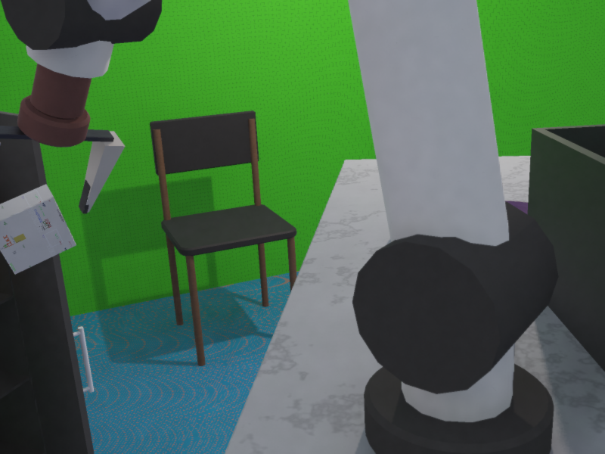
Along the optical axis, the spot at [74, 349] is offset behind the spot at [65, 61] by 765 millimetres.
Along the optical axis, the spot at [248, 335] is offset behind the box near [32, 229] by 1931 millimetres.
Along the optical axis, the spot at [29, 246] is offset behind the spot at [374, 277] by 339 millimetres.
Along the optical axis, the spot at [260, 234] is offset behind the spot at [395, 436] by 1996 millimetres.
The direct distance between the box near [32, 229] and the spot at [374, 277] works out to 480 millimetres.
